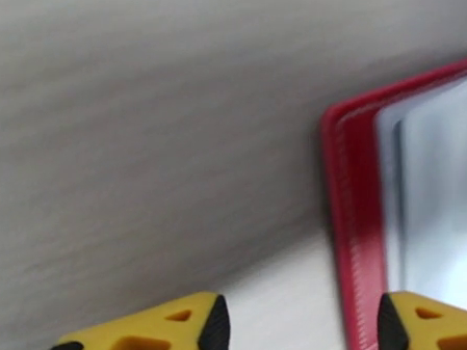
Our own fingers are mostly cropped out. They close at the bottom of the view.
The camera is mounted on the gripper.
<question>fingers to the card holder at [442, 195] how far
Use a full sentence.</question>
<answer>The card holder at [442, 195] sits 6.8 centimeters from the gripper's fingertips.</answer>
